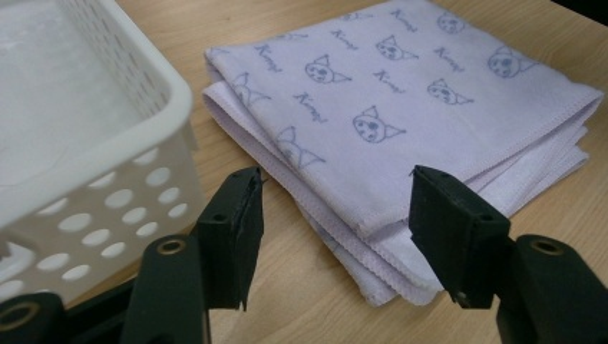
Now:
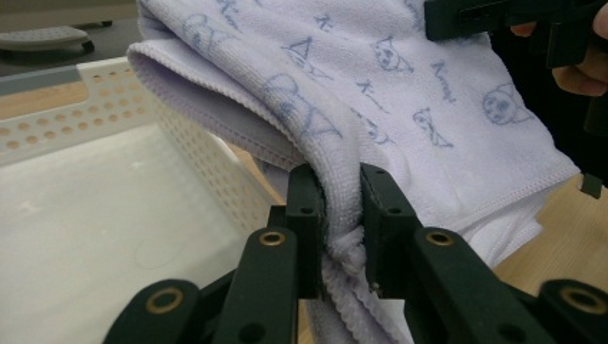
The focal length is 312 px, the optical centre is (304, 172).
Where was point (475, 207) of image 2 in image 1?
moved
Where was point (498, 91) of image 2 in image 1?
moved
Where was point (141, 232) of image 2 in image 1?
[6, 137]
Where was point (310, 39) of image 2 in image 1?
moved
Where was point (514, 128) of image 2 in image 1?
moved
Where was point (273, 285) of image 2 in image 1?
on the gripper
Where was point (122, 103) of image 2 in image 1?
out of view
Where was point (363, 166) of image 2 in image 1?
moved
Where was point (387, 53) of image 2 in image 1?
moved
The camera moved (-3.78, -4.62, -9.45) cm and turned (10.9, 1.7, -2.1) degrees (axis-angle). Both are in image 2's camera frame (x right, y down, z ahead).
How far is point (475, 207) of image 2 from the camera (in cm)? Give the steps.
Same point in image 1: it moved, so can't triangulate
Depth by eye ~ 16.5 cm
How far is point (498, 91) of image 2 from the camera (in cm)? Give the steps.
Same point in image 1: it moved, so can't triangulate
Depth by eye ~ 19.8 cm
